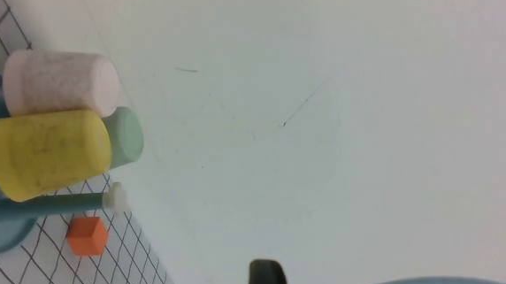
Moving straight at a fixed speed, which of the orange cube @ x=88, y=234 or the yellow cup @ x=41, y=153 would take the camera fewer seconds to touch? The yellow cup.
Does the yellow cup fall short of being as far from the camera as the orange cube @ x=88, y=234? Yes.
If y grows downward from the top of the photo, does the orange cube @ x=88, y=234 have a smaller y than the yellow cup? No.
